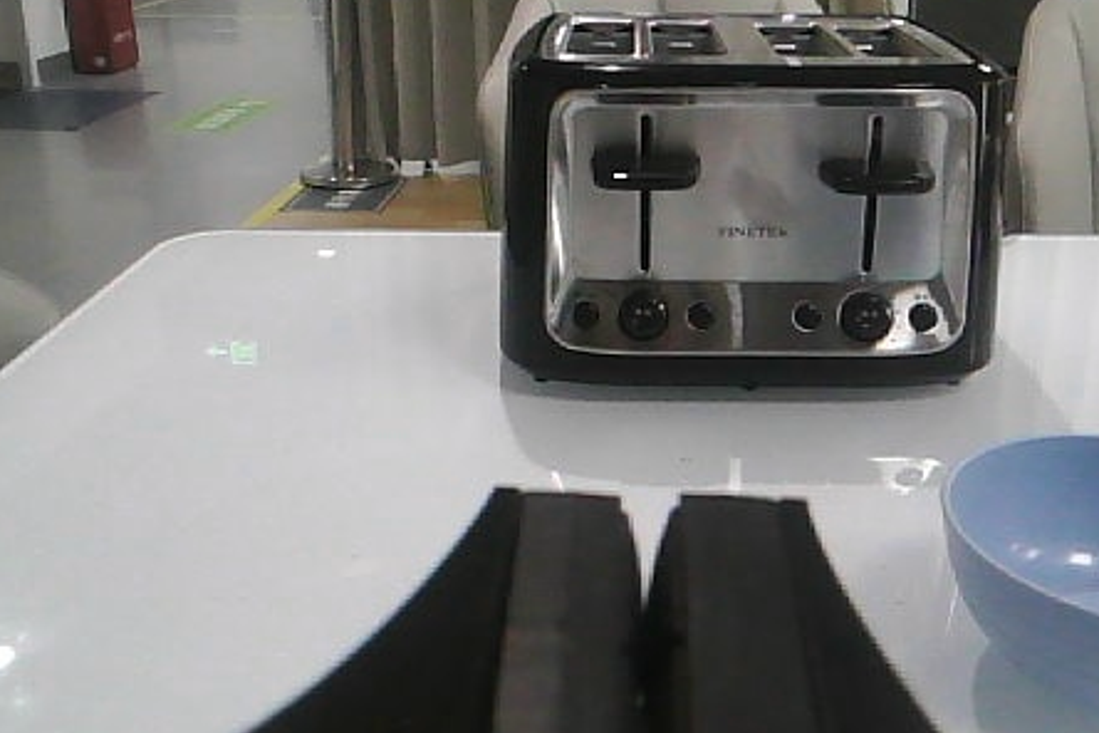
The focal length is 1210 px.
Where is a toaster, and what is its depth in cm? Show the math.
Position in the image: (756, 199)
Edges: (503, 194), (998, 205)
Span in the image = √((998 - 503)² + (205 - 194)²) = 495 px
True span ≈ 25.4 cm
Depth = focal length · true span / span in the image = 1210 · 25.4 / 495 = 62.1 cm
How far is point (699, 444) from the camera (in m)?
0.596
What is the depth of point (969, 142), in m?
0.608
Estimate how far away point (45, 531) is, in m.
0.510
